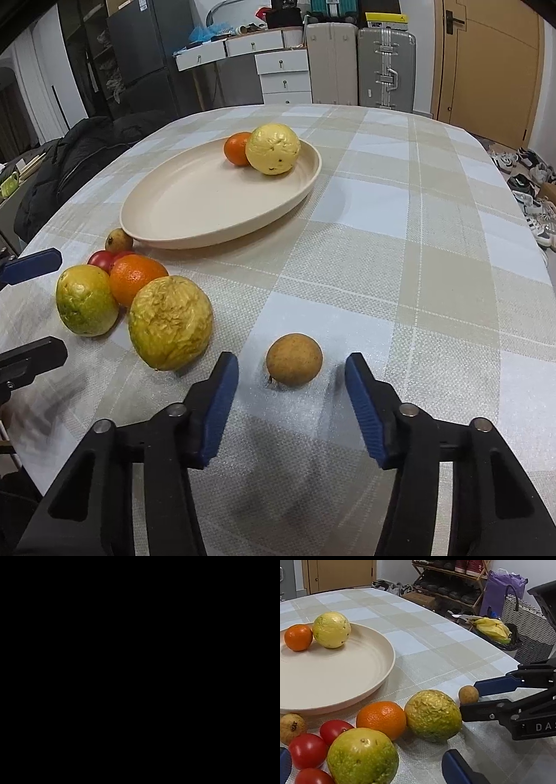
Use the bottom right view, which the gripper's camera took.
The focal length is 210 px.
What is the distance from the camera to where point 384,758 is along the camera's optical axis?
0.443 feet

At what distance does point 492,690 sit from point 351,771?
0.205 meters

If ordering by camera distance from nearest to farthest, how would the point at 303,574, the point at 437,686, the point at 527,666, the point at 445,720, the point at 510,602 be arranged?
1. the point at 445,720
2. the point at 527,666
3. the point at 437,686
4. the point at 510,602
5. the point at 303,574

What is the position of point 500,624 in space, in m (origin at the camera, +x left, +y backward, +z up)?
(-0.439, -1.005, 0.251)

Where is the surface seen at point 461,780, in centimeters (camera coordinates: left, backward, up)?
(-2.3, -8.8, -5.0)

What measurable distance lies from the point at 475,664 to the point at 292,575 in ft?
6.928

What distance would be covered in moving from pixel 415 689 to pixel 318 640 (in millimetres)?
175

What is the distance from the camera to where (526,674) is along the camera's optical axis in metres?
0.231

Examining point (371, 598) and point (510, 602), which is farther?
point (510, 602)

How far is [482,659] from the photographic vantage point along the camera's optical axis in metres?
0.397

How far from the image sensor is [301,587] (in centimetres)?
256.5

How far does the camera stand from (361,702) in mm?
245

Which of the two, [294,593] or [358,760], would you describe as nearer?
[358,760]

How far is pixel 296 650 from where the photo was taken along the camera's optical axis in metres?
0.304

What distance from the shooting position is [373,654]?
32.7 centimetres

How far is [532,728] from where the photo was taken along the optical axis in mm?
142

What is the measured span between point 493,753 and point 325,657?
0.924ft

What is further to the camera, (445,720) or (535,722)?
(445,720)

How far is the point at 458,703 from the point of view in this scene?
0.278 metres

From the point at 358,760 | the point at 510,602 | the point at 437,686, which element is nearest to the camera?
the point at 358,760

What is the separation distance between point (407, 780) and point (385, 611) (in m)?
0.436

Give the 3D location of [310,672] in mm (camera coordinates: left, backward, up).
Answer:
(155, -272, 2)

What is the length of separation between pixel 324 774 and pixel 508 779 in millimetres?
190
